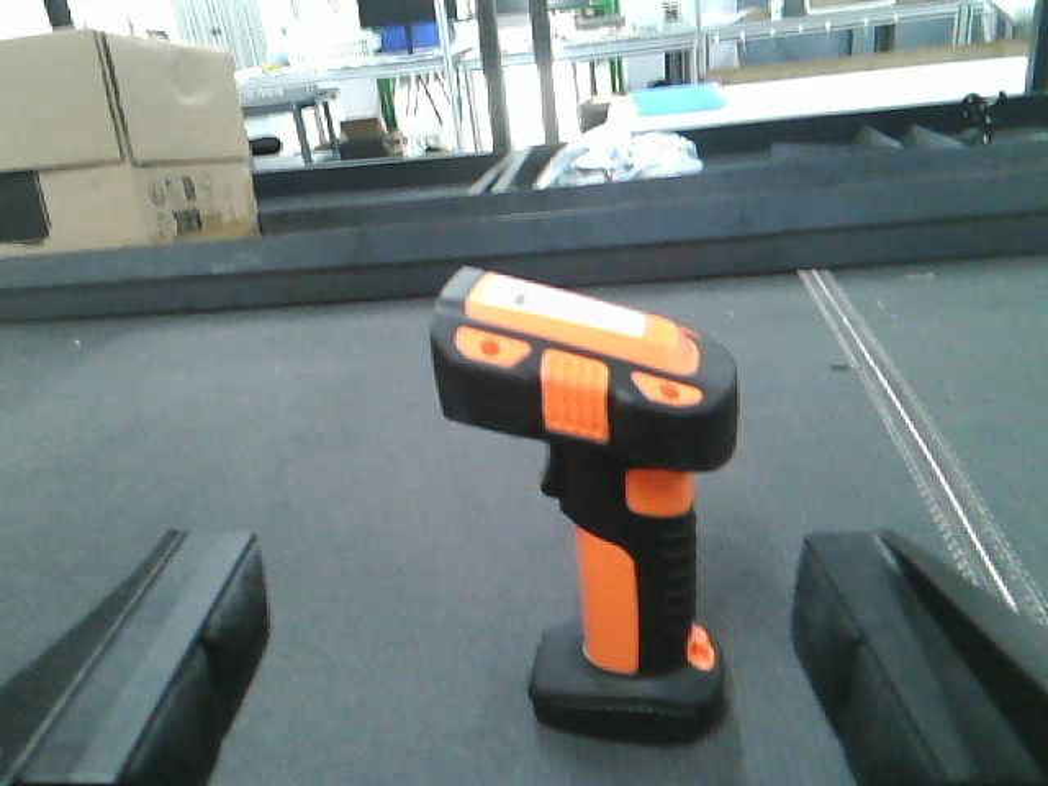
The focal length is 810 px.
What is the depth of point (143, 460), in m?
0.588
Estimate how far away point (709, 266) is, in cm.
78.9
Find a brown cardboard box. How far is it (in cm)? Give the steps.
Location: (125, 151)
Edges: (113, 36), (129, 245)
Size in the image = √((129 - 113)² + (245 - 36)²) = 210 px
Real size ≈ 21.1 cm
Depth = focal length · real size / size in the image = 810 · 21.1 / 210 = 81.4 cm
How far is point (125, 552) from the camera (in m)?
0.484
